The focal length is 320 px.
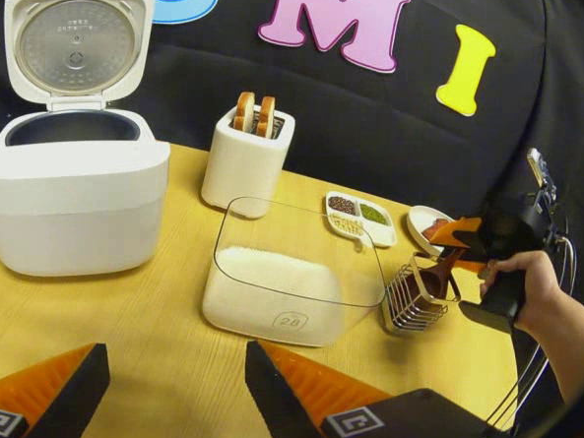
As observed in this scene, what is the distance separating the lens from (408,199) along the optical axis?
0.910 m

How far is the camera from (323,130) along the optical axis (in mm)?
775

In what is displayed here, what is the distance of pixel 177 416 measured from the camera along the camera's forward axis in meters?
0.245

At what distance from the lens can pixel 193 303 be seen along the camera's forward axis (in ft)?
1.224

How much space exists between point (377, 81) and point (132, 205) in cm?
68.6

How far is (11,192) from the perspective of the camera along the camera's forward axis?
0.199m

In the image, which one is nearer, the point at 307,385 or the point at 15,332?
the point at 307,385

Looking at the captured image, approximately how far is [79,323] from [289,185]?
537 millimetres

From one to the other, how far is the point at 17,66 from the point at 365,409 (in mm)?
596

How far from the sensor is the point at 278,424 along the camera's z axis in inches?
4.01

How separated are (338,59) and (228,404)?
0.778 m

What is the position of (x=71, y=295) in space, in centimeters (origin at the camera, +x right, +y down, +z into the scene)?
(-25.9, 11.4, 30.4)

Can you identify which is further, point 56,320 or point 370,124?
point 370,124

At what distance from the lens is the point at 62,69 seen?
348mm

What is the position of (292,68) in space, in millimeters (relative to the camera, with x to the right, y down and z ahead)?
(30, -399, 679)

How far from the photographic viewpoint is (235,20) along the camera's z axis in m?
0.594

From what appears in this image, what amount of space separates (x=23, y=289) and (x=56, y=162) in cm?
20.7

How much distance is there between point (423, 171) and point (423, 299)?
1.908 ft

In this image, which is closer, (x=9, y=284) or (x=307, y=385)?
(x=307, y=385)

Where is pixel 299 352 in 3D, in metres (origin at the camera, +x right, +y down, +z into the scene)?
(0.023, 0.187, 0.365)

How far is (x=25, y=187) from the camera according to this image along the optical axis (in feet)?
0.670

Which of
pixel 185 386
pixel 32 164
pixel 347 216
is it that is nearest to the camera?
pixel 32 164

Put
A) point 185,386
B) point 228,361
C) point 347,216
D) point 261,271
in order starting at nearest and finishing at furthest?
point 185,386 < point 228,361 < point 261,271 < point 347,216
